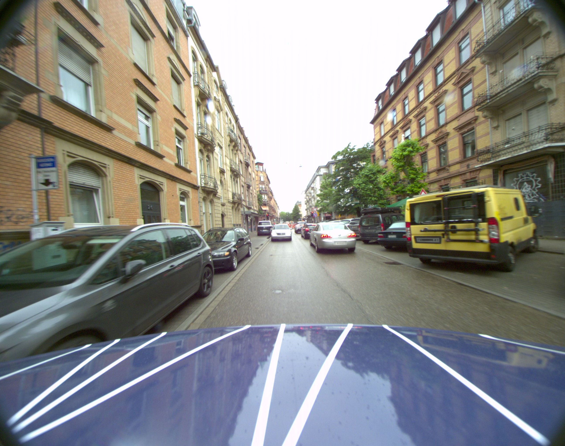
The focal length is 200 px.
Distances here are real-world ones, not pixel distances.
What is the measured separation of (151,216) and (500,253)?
1176 centimetres

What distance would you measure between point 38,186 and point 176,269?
3878 millimetres

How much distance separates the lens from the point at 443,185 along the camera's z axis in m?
17.6

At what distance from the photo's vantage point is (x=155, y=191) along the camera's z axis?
9.25 metres

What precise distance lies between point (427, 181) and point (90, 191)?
24.5 metres

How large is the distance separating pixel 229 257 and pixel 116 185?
15.8 feet

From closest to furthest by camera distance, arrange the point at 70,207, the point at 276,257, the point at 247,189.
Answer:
1. the point at 70,207
2. the point at 276,257
3. the point at 247,189

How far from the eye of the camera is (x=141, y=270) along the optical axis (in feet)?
9.66

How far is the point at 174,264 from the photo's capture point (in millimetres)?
3227

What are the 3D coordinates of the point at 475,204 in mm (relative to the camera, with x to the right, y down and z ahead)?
(4539, -499, 4700)

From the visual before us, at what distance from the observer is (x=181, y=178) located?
11320mm

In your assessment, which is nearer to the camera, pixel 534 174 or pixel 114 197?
pixel 114 197

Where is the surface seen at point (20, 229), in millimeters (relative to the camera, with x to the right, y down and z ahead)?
(-5628, 89, 4244)

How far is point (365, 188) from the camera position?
23.3 meters

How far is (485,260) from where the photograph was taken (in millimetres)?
4609

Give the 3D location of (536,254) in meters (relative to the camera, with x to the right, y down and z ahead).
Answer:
(8.29, 0.95, 6.51)

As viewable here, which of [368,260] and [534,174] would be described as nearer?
[368,260]

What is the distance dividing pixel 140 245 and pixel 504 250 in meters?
7.41

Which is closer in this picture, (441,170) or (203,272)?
(203,272)

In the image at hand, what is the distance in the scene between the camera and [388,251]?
9.54m

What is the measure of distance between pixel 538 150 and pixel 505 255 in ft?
34.3

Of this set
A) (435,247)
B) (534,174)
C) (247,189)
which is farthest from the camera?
(247,189)

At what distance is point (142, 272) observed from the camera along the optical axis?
9.58ft
